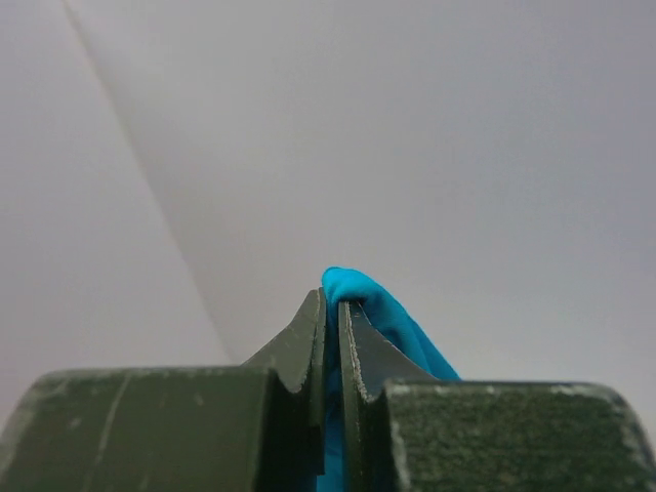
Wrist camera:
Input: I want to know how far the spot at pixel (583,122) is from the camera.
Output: about 18.1 in
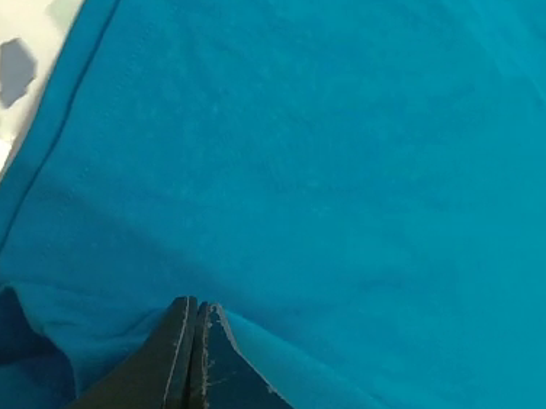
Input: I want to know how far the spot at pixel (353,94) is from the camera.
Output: about 10.8 in
